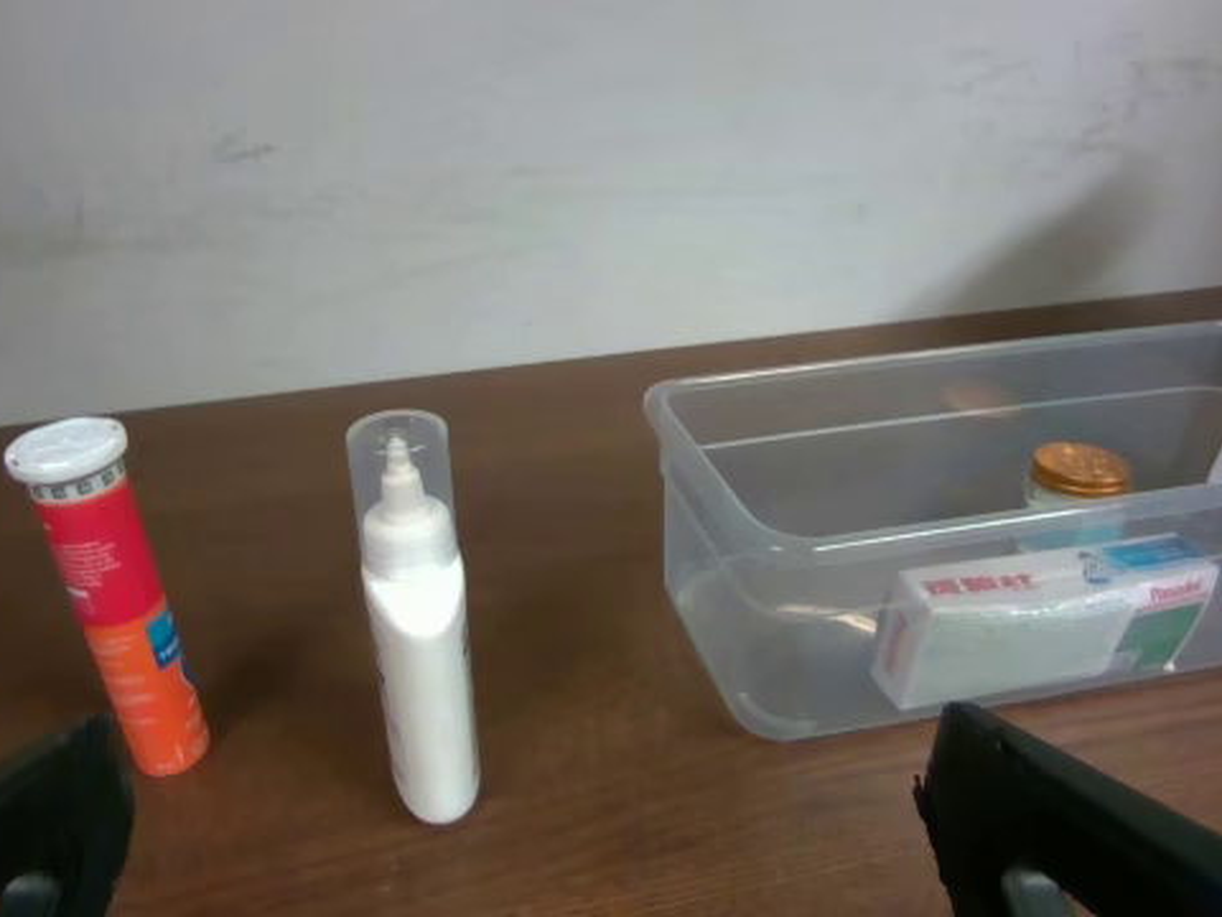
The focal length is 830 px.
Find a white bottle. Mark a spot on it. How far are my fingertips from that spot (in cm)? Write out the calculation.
Where the fingertips would meet: at (525, 753), depth ≈ 9.5 cm
White bottle: at (411, 546), depth ≈ 23.9 cm
Ahead = object depth − fingertip depth = 23.9 − 9.5 = 14.4 cm
Right of the fingertips ≈ -3.4 cm
Down from the fingertips ≈ -0.9 cm
Straight-line distance = √(ahead² + right² + down²) = √(14.4² + (-3.4)² + (-0.9)²) = 14.8 cm
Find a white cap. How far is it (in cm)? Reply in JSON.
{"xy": [64, 449], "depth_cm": 25.0}
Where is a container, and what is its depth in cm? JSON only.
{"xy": [846, 462], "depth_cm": 39.6}
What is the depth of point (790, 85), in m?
0.591
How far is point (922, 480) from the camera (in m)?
0.410
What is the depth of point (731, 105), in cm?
58.9
